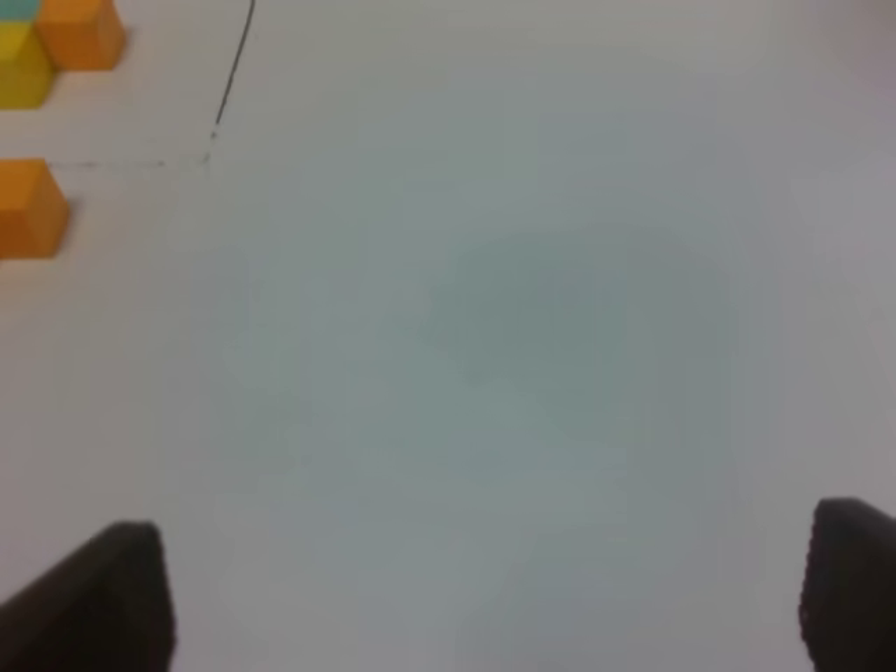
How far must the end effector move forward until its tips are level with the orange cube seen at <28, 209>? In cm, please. Roughly 28 cm.
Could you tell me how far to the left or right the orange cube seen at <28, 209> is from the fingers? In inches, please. Should be 7 in to the left.
